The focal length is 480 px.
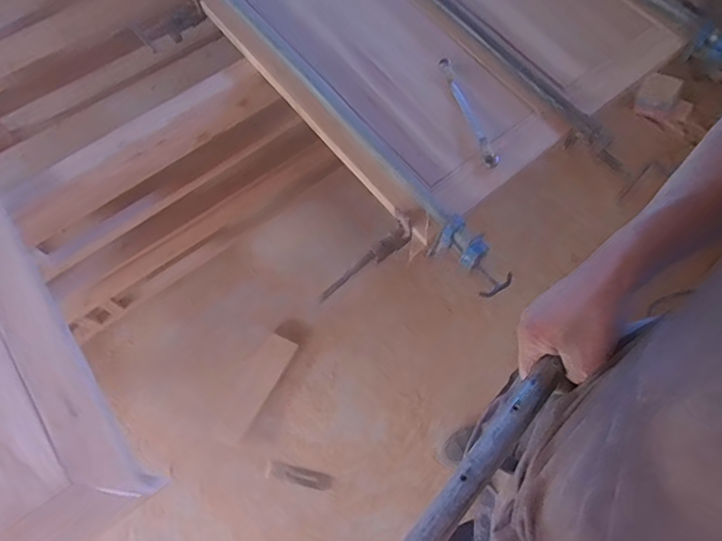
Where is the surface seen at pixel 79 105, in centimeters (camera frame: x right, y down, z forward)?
(-99.8, -58.7, 177.0)

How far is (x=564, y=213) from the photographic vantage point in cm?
149.5

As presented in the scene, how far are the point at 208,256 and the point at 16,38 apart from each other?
1.435 meters

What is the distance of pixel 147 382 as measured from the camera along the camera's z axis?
4.652ft

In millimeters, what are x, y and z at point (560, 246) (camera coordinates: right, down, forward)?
(647, -77, 1528)

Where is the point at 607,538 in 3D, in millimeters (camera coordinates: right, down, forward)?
(157, 170, 297)

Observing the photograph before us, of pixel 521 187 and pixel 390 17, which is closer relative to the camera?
pixel 390 17

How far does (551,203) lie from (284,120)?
0.860 metres

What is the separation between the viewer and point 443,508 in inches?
14.30

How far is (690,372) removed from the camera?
0.233m

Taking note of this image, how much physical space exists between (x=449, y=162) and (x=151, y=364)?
106.0cm

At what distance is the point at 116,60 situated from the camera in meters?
1.792

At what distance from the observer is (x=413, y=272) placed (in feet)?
4.966

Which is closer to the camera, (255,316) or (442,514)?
(442,514)

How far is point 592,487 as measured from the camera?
31.4 centimetres

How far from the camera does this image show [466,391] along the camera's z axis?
1.418 m

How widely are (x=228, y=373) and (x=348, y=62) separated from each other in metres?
0.922

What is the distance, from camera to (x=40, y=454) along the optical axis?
726 mm

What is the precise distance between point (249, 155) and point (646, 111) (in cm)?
132.9

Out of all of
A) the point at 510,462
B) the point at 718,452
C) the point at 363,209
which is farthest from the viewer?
the point at 363,209

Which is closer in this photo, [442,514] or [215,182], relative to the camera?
[442,514]

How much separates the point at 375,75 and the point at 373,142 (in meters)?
0.161

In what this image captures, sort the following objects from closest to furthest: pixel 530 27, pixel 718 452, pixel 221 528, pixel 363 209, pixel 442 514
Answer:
pixel 718 452 < pixel 442 514 < pixel 530 27 < pixel 221 528 < pixel 363 209
